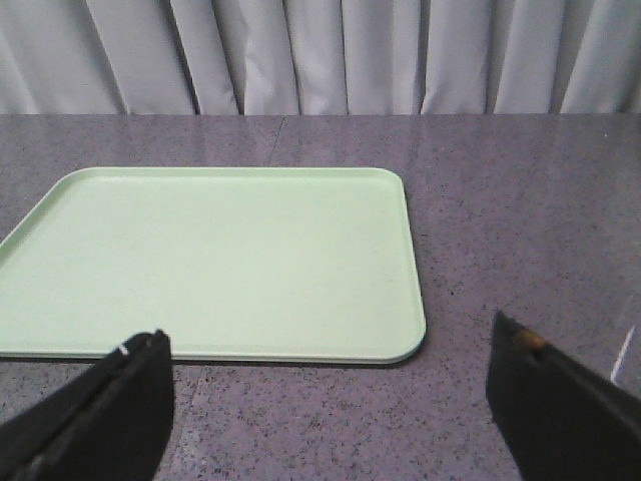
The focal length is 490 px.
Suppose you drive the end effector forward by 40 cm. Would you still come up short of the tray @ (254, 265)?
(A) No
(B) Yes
(A)
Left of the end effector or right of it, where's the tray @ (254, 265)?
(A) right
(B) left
(B)
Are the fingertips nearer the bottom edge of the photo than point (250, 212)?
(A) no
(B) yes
(B)
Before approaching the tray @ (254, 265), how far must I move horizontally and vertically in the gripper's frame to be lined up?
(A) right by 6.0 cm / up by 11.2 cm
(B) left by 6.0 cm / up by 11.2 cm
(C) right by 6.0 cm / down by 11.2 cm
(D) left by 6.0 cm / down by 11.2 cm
(D)
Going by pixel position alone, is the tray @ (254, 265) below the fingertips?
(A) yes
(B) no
(B)
